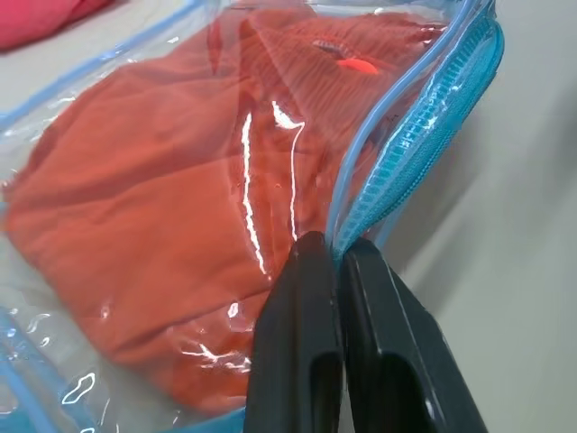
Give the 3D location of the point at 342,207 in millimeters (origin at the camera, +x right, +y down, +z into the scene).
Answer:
(14, -3, 91)

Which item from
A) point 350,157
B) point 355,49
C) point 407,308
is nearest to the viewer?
point 407,308

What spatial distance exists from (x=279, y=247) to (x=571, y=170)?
0.542 ft

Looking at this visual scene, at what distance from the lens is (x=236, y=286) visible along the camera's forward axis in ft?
0.348

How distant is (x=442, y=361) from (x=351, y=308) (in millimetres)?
18

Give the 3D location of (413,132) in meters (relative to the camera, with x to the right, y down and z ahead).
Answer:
(0.031, -0.021, 0.086)

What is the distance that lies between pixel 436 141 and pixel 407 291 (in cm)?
4.1

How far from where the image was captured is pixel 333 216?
0.089 m

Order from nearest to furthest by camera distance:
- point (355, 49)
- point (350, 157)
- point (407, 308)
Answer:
point (407, 308) → point (350, 157) → point (355, 49)

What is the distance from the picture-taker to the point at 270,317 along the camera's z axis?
0.212 ft

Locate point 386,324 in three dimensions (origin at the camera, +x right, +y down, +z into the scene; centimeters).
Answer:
(1.7, 1.8, 6.1)

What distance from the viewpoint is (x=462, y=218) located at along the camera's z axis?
16.5 centimetres

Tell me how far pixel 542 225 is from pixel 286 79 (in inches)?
5.16

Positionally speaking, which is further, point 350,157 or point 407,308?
point 350,157

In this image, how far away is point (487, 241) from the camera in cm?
15.6

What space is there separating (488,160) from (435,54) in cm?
11.3

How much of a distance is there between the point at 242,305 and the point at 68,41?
422mm

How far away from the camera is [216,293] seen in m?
0.108

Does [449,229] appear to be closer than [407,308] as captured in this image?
No

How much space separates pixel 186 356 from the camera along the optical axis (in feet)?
0.331

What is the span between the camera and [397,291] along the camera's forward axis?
0.221 feet

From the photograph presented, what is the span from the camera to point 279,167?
128 millimetres
